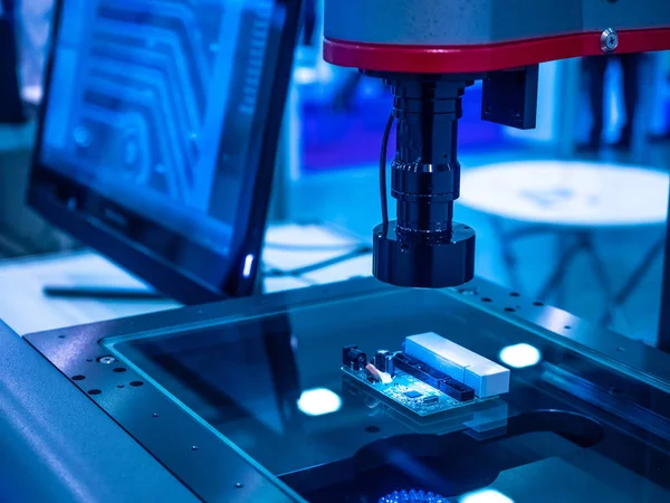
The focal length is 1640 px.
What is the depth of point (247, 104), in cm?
137.4
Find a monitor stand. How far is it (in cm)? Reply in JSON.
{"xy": [103, 293], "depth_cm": 170.3}
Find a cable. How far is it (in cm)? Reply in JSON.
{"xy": [384, 174], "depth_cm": 109.0}
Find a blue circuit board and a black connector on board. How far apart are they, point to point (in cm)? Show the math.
Blue circuit board: pixel (411, 394), depth ≈ 112.8 cm
Black connector on board: pixel (433, 378), depth ≈ 114.3 cm
Offset in the image plane ≈ 1.9 cm
Depth offset = 114.3 − 112.8 = 1.5 cm
Straight-line distance = √(offset in the image plane² + depth offset²) = √(1.9² + 1.5²) = 2.4 cm
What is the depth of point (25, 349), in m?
1.176
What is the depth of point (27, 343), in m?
1.188
